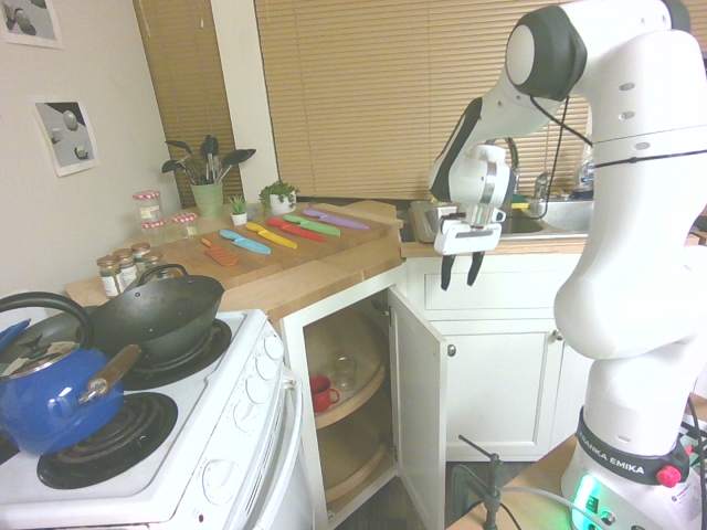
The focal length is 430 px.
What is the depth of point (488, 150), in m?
0.950
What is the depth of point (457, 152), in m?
0.826
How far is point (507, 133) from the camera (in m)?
0.740
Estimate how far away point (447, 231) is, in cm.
99.4
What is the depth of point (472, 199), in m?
0.911
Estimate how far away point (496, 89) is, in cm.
71.4
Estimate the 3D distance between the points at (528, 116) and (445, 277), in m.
0.466
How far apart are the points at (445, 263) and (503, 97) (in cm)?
44.6
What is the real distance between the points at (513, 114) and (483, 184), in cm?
20.5
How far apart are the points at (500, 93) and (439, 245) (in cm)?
39.0
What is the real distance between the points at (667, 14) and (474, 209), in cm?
52.4
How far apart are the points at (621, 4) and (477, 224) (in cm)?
55.6
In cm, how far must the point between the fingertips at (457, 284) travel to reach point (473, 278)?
4.5
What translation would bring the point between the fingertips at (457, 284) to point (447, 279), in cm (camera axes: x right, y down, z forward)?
-3.5, -1.3, -4.4
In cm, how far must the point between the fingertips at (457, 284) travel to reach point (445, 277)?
5.8
